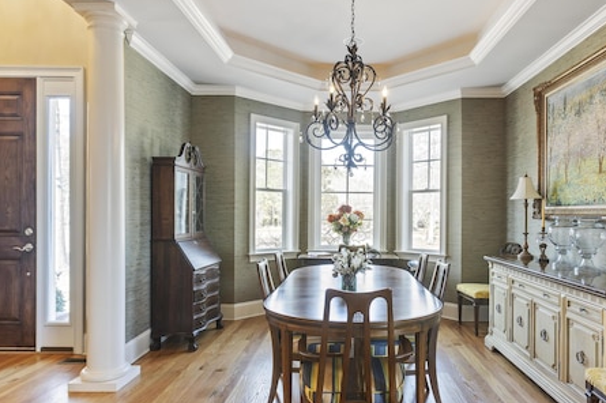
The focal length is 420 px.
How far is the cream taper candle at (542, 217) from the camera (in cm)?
388.7
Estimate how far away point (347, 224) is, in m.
3.088
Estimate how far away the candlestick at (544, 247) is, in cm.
377.1
